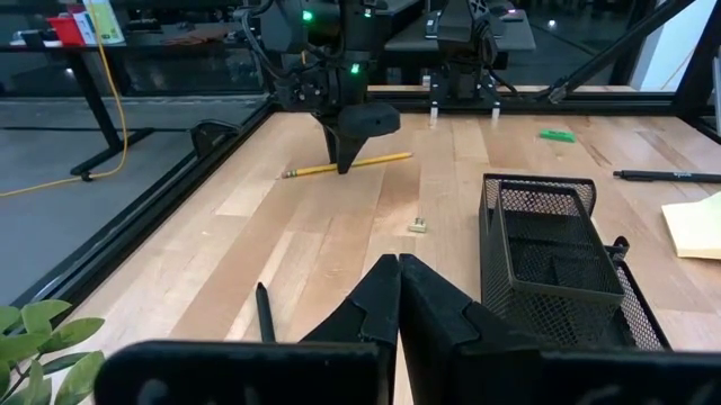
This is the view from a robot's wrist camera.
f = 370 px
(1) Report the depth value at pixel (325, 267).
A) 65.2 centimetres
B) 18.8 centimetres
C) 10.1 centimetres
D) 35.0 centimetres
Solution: D)
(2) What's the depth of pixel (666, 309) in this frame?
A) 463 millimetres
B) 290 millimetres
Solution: B)
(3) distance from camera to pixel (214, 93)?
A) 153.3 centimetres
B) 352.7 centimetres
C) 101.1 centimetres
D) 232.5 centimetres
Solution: B)
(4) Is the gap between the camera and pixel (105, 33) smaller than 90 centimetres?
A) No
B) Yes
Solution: A)
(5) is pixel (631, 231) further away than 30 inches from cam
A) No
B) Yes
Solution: A)
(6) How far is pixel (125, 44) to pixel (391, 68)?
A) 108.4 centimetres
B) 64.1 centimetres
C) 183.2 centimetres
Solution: C)
